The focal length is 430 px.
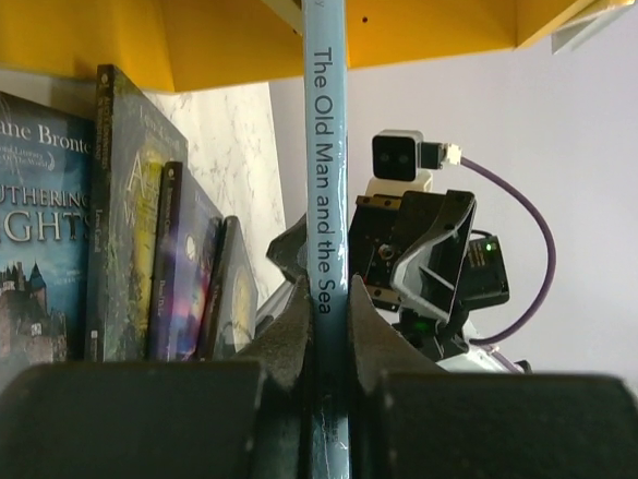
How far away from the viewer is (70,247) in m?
0.276

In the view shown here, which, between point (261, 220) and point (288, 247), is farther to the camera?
point (261, 220)

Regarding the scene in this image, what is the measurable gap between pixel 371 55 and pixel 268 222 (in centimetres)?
39.0

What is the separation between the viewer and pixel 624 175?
0.707 metres

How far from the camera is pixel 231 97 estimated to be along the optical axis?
0.596m

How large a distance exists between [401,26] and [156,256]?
0.942 feet

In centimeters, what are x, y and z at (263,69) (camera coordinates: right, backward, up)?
(-5.3, -40.6, 16.3)

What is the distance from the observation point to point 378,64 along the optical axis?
0.383 m

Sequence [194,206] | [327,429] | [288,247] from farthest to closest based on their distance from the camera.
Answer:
[194,206] → [288,247] → [327,429]

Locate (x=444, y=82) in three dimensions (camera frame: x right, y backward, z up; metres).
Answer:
(0.220, -0.732, 0.275)

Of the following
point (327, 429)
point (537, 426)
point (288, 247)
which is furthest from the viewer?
point (288, 247)

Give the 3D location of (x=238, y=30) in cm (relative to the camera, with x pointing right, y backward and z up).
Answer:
(-7.6, -40.0, 19.8)

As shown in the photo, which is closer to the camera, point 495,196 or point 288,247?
point 288,247

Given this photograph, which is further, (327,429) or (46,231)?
(46,231)

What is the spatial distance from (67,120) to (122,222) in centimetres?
7.3

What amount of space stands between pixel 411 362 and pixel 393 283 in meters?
0.174

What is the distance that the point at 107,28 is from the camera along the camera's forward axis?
0.333 metres

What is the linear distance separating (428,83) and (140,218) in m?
0.587

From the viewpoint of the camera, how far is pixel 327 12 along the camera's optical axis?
4.20 inches

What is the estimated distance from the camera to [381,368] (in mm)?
75

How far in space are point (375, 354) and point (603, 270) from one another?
0.840 metres

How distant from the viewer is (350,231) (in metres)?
0.371

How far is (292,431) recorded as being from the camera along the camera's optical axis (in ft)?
0.239
